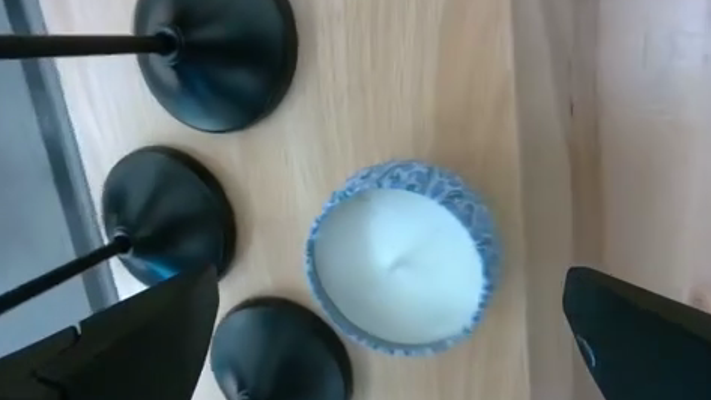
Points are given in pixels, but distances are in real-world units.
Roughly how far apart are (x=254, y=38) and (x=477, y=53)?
7.5 centimetres

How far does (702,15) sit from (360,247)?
146 mm

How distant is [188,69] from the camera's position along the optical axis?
0.554 feet

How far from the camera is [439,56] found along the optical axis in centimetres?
16.0

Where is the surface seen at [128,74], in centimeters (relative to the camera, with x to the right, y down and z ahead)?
(-9.4, -5.2, 20.0)

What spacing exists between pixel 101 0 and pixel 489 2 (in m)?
0.153

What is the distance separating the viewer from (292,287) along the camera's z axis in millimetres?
202

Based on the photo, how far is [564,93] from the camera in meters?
0.192

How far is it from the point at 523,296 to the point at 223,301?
0.127m

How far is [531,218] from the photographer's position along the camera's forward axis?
0.687ft

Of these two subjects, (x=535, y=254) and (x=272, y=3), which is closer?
(x=272, y=3)

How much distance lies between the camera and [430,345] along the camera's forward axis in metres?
0.151

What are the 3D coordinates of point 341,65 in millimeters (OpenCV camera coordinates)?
(-5, -47, 171)

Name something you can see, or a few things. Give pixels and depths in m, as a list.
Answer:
- small blue-patterned candle [400,272]: 0.152 m

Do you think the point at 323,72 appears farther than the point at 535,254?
No

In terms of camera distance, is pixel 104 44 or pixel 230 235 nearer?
pixel 104 44

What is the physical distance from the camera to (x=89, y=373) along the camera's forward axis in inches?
2.44

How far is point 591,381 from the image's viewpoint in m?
0.220
